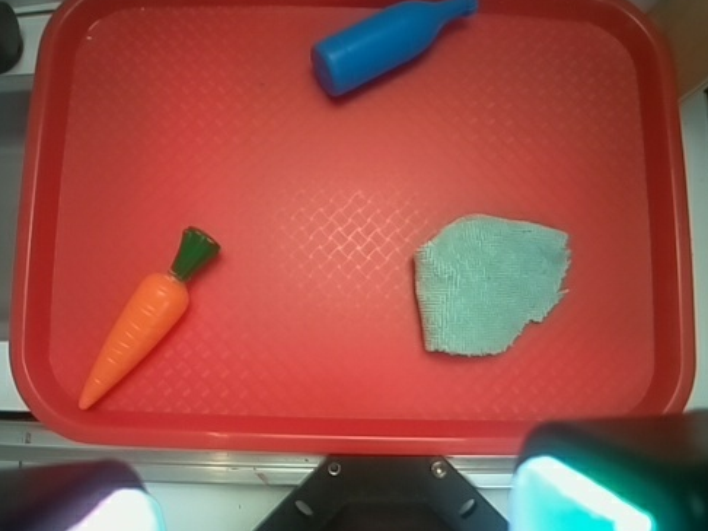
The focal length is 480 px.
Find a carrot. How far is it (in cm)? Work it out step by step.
Pixel: (140, 328)
Endpoints: (78, 399), (212, 239)
Apparent size = √((212 - 78)² + (399 - 239)²) = 209 px
Physical size ≈ 12.8 cm
Distance from the camera = focal length × physical size / apparent size = 480 × 12.8 / 209 = 29.4 cm
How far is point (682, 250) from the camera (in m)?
0.299
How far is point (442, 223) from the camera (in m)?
0.308
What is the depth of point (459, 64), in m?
0.317
